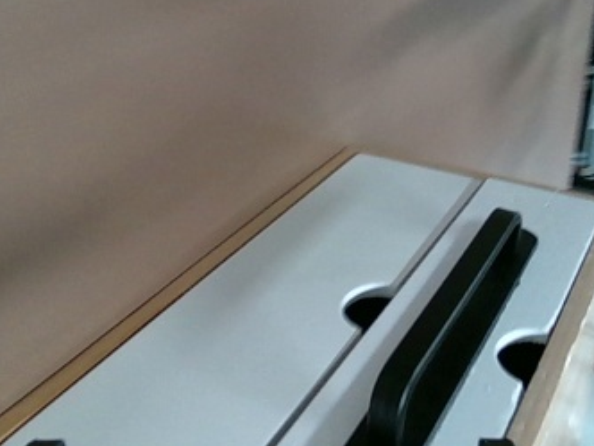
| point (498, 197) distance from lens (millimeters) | 454 |
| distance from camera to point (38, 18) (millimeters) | 277 |
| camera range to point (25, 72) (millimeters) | 279 |
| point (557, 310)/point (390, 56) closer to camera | point (557, 310) |
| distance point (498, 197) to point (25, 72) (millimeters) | 302 |
